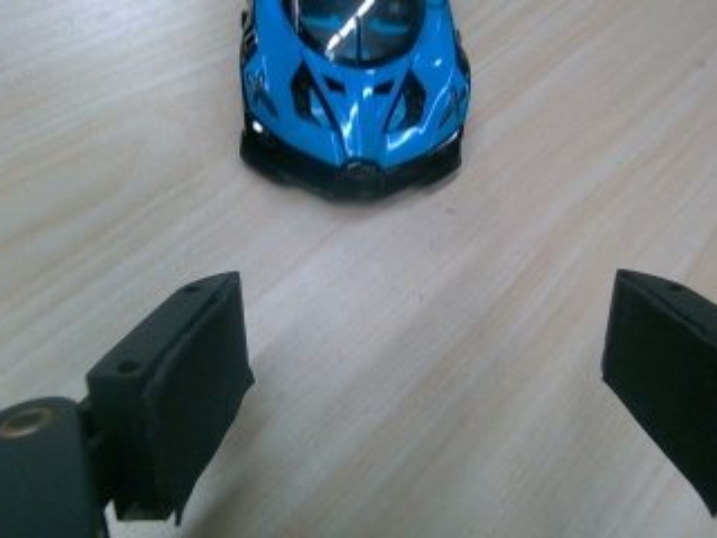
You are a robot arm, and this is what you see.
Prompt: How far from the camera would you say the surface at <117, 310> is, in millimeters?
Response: Roughly 124 millimeters from the viewpoint.

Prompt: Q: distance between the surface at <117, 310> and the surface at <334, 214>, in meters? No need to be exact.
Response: I'd say 0.06 meters.

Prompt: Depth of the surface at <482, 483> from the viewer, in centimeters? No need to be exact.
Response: Close to 12 centimeters.

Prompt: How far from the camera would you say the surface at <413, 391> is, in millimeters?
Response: Looks like 125 millimeters.

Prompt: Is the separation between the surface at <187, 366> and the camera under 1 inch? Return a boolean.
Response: False

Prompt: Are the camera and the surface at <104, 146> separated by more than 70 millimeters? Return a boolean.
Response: True

